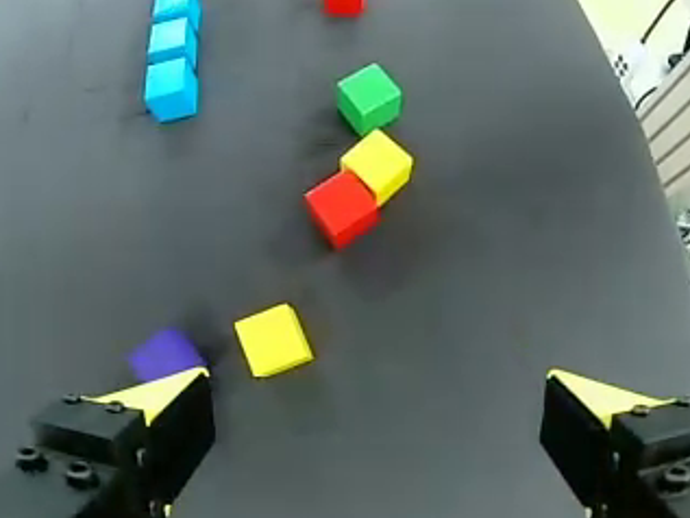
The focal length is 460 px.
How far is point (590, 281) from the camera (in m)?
0.270
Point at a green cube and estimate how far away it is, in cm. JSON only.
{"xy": [366, 96], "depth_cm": 27.9}
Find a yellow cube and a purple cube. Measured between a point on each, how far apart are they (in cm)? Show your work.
Yellow cube: pixel (270, 336), depth ~ 22.8 cm
Purple cube: pixel (168, 353), depth ~ 22.0 cm
Offset in the image plane ~ 5.8 cm
Depth offset = 22.8 - 22.0 = 0.8 cm
Distance = sqrt(offset in the image plane**2 + depth offset**2) = sqrt(5.8**2 + 0.8**2) = 5.9 cm
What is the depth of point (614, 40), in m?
1.349
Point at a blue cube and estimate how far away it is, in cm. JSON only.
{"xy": [173, 85], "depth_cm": 27.9}
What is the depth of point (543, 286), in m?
0.269
